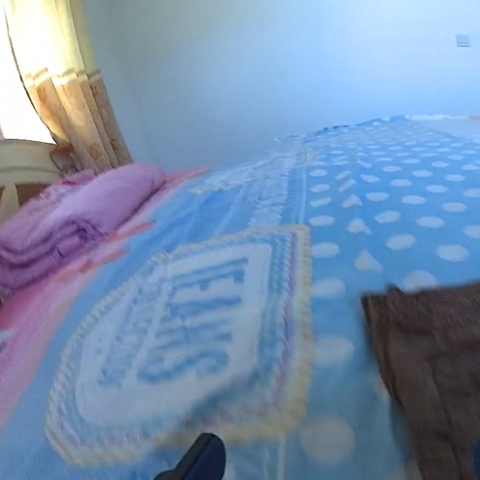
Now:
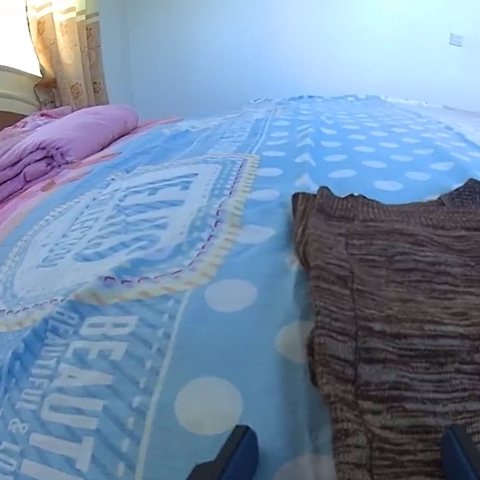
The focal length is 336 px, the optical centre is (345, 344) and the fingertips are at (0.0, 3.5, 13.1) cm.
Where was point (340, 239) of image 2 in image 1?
[426, 367]
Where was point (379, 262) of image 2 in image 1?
[468, 389]
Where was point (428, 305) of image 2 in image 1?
out of view
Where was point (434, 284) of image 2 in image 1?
out of view
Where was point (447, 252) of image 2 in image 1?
out of view
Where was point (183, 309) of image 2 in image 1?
[282, 463]
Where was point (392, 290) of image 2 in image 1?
out of view
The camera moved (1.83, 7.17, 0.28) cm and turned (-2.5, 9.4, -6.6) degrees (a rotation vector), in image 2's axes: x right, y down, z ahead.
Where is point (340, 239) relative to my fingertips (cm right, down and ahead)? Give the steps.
Same point in image 1: (426, 367)
Lens distortion: small
Corrected for the turn = (426, 367) rotated by (2.5, -9.4, 6.6) degrees = (367, 358)
Parallax in y = 358 − 239 = 119 px
Pixels from centre = 358 − 344 = 14 px
Depth = (focal length × move down − pixels from centre × move ahead) ÷ parallax = (336 × 7.17 − 14 × 0.28) ÷ 119 = (2409.12 − 3.92) ÷ 119 = 2405.2 ÷ 119 = 20.2 cm
Right of the camera ≈ -0.3 cm
Down from the camera ≈ -6.5 cm
From the fingertips = (right, down, depth) − fingertips = (-0.3, -6.5, 20.2) − (0.0, 3.5, 13.1) = (-0.3, -10.0, 7.1) cm
Between the fingers? no
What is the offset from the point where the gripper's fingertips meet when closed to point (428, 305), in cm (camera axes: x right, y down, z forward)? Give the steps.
Same point in image 1: out of view, so can't triangulate
Estimated depth ≈ 16.7 cm
Right of the camera = (x − centre x) × depth ÷ focal length = (428 − 345) × 16.7 ÷ 336 = 4.1 cm
Down from the camera = (y − centre y) × depth ÷ focal length = (305 − 344) × 16.7 ÷ 336 = -1.9 cm
From the fingertips = (right, down, depth) − fingertips = (4.1, -1.9, 16.7) − (0.0, 3.5, 13.1) = (4.1, -5.4, 3.6) cm
Between the fingers? no
